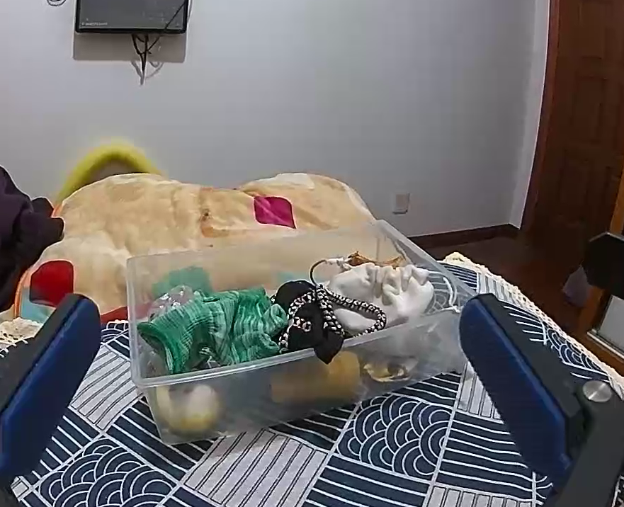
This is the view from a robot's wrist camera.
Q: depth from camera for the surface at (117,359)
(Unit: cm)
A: 35.1
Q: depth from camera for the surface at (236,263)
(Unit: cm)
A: 41.0
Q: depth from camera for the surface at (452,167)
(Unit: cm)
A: 212.8
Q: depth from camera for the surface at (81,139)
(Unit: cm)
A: 139.6
